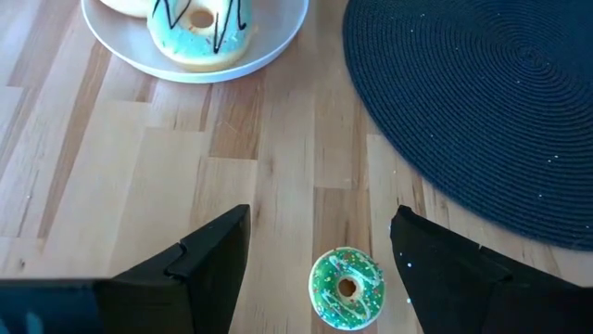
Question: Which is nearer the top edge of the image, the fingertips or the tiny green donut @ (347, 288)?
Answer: The fingertips

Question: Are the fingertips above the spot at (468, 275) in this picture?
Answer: Yes

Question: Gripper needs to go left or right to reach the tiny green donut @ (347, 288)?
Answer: Right

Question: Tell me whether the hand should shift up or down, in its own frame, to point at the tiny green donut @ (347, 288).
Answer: Down

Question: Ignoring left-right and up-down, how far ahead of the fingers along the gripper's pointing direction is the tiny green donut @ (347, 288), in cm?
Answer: 6.2 centimeters

